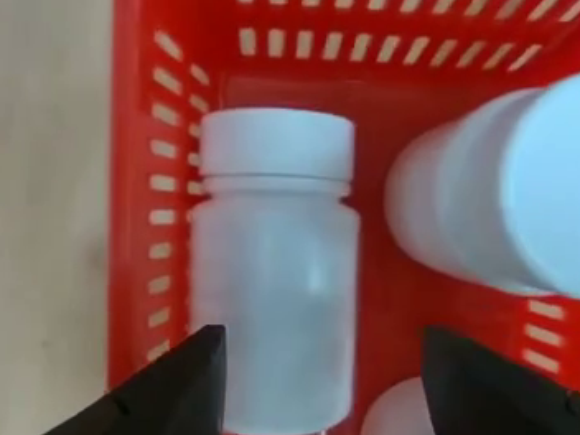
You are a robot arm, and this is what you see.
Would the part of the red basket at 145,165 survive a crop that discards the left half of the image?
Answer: No
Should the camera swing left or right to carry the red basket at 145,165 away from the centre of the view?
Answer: Right
